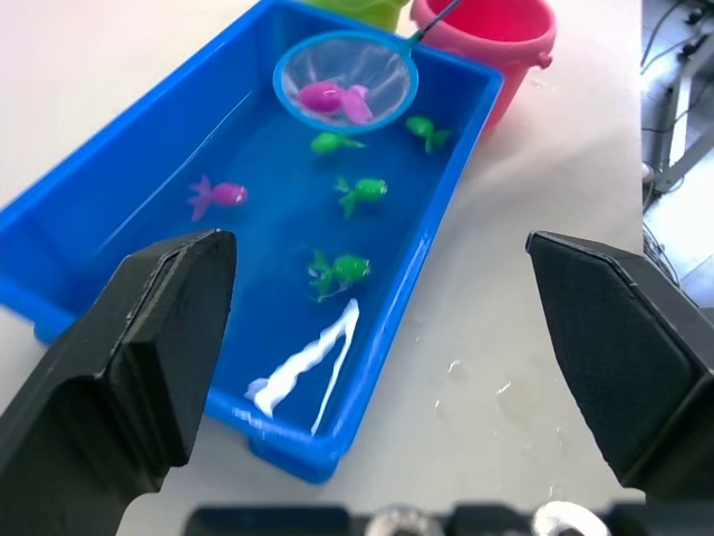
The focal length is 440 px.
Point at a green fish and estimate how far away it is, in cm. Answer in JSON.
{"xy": [422, 127], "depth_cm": 34.8}
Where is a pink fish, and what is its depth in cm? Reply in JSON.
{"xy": [229, 194], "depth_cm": 30.2}
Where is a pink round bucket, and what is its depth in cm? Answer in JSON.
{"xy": [527, 25], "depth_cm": 37.2}
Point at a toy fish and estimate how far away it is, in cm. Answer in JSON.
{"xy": [350, 268], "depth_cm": 27.5}
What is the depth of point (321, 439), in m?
0.167
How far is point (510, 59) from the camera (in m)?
0.330
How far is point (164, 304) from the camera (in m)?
0.062
